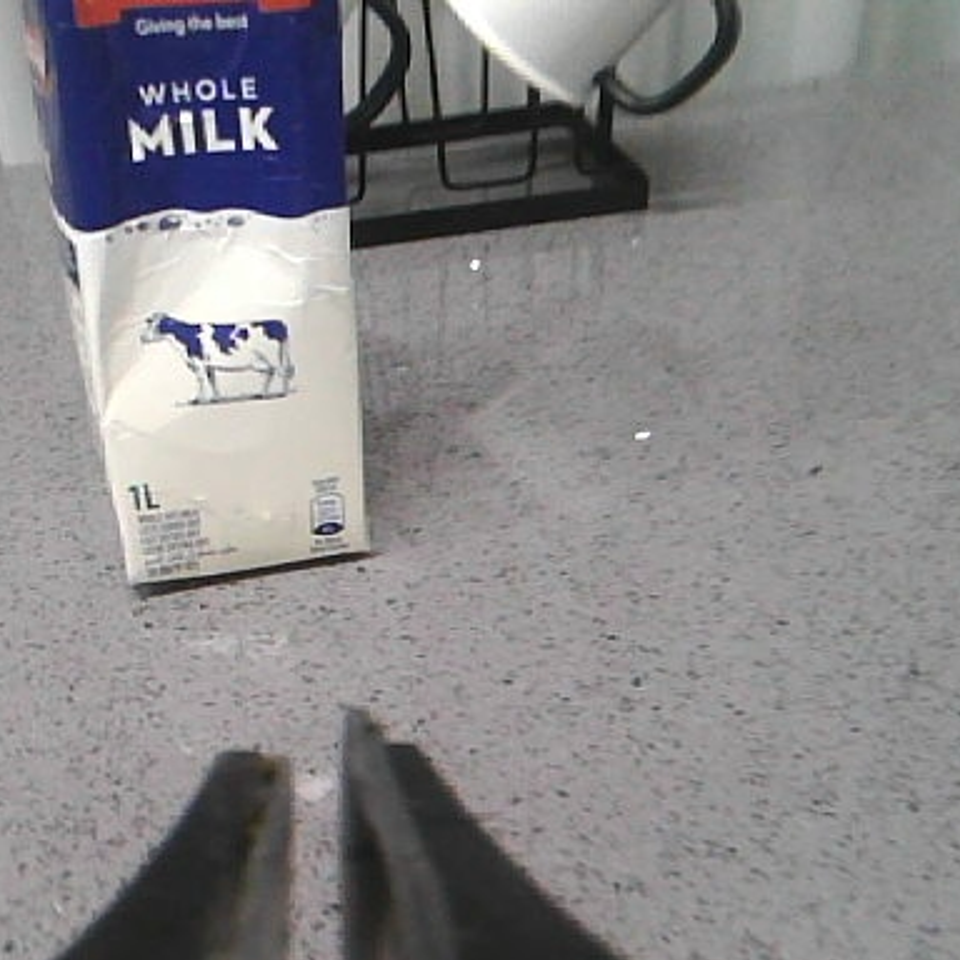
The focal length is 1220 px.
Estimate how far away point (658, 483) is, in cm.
39.0
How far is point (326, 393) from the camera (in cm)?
33.3
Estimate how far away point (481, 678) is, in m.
0.324
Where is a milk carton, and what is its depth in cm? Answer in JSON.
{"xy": [191, 113], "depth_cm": 29.2}
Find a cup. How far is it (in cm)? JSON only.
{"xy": [563, 48], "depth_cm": 50.7}
